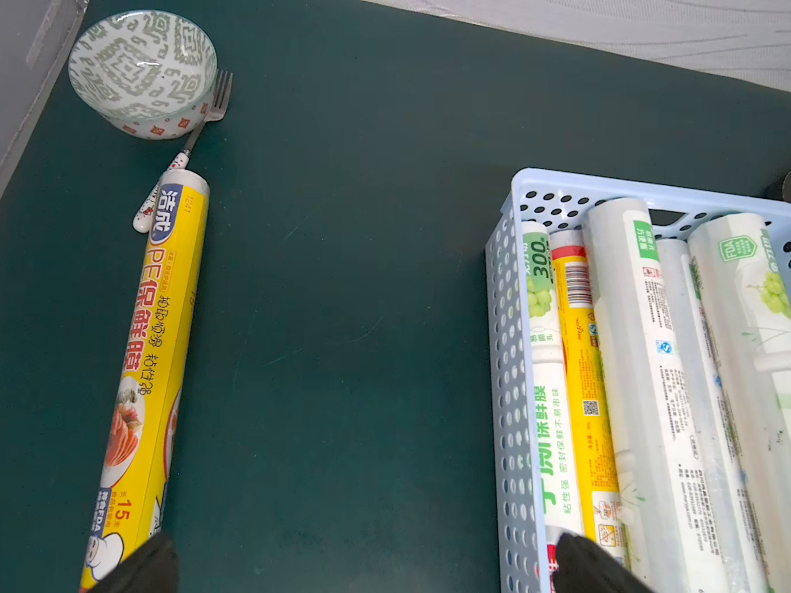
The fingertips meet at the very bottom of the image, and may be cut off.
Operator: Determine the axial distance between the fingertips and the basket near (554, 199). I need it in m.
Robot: 0.271 m
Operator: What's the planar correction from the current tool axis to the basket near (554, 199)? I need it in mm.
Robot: 149 mm right, then 38 mm up
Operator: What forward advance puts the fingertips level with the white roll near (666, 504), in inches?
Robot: 4.3 in
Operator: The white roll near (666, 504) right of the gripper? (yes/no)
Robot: yes
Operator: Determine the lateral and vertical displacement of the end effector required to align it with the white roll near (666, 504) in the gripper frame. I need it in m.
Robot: 0.181 m right, then 0.107 m down
